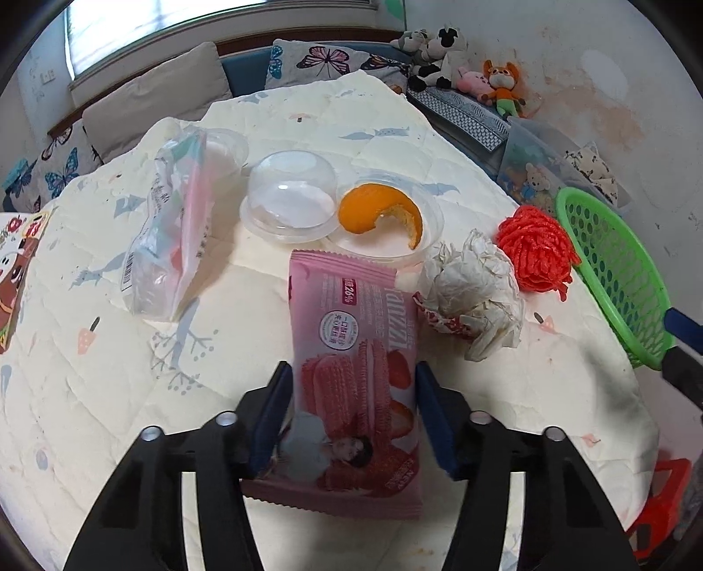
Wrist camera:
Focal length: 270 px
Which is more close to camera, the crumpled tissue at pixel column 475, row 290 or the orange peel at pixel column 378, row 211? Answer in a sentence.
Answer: That's the crumpled tissue.
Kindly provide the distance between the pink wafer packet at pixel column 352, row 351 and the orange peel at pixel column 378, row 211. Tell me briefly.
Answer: Around 76 millimeters.
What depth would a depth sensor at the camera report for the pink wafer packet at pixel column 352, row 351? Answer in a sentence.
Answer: The depth is 107 millimeters.
